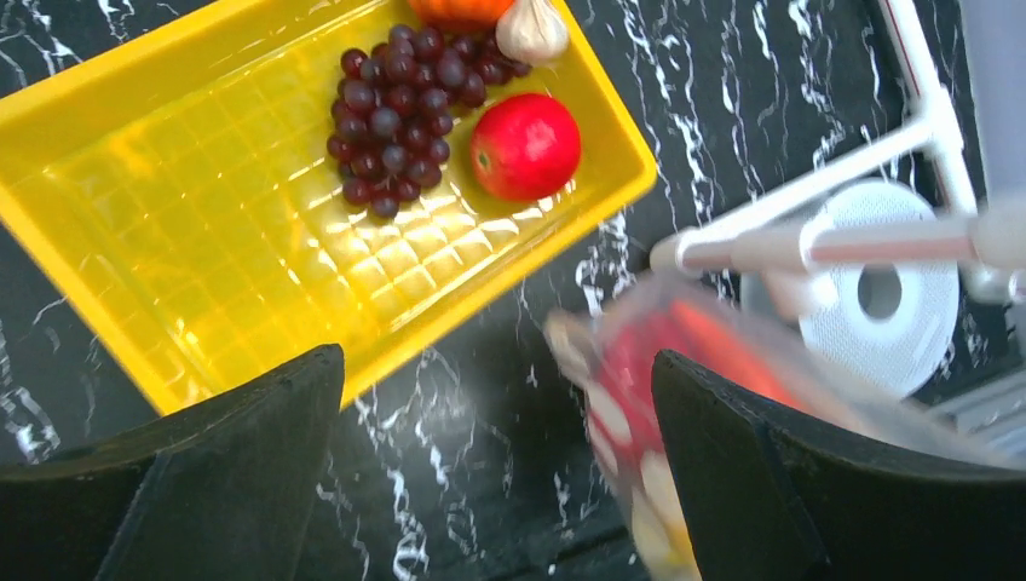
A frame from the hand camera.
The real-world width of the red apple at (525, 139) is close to 8 cm.
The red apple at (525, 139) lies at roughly 36 cm from the camera.
